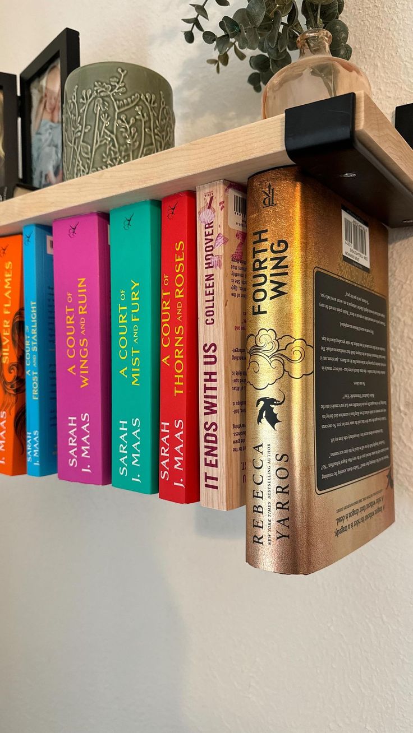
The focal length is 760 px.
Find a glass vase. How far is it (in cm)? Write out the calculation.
Pixel: (312, 76)
Edge pixels: (262, 99), (349, 61)
Size in pixels = sqrt((349 - 262)**2 + (99 - 61)**2) = 95 px
Physical size ~ 6.3 cm
Depth = focal length * physical size / size in pixels = 760 * 6.3 / 95 = 50.4 cm
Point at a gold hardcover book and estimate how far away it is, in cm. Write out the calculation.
Pixel: (316, 375)
Edge pixels: (310, 179), (319, 569)
Size in pixels = sqrt((319 - 310)**2 + (569 - 179)**2) = 390 px
Physical size ~ 24.8 cm
Depth = focal length * physical size / size in pixels = 760 * 24.8 / 390 = 48.3 cm
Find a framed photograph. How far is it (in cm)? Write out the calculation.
Pixel: (46, 110)
Edge pixels: (35, 186), (62, 31)
Size in pixels = sqrt((62 - 35)**2 + (186 - 31)**2) = 157 px
Physical size ~ 16.3 cm
Depth = focal length * physical size / size in pixels = 760 * 16.3 / 157 = 78.9 cm
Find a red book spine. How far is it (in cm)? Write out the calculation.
Pixel: (179, 354)
Edge pixels: (179, 193), (179, 501)
Size in pixels = 501 - 193 = 308 px
Physical size ~ 21.6 cm
Depth = focal length * physical size / size in pixels = 760 * 21.6 / 308 = 53.3 cm
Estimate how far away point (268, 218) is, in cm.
48.1
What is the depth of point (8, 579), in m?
0.993
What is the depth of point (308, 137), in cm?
44.1
